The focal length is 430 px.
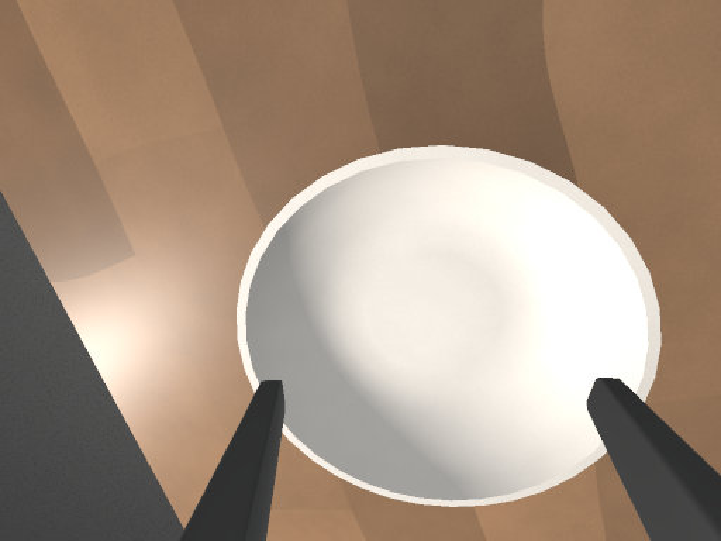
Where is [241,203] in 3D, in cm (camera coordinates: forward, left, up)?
(14.8, 4.1, 2.3)

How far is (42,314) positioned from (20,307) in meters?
0.06

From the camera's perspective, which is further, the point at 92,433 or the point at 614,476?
the point at 92,433

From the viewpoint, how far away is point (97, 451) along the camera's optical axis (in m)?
1.16

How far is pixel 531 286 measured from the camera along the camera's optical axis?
136 millimetres

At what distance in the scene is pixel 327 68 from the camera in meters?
0.13

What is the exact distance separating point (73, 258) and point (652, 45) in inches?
8.10

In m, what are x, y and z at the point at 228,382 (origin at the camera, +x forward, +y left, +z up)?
(0.180, 0.055, -0.047)

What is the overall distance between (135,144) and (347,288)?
3.45 inches

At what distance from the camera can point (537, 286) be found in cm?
13.5

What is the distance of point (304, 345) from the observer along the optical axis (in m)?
0.15

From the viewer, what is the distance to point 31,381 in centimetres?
110.0

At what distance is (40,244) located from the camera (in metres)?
0.17

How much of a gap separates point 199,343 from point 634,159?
0.542 ft

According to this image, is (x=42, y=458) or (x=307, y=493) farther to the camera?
(x=42, y=458)

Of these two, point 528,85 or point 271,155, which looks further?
point 271,155

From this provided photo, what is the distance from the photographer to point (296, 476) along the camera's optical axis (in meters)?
0.19
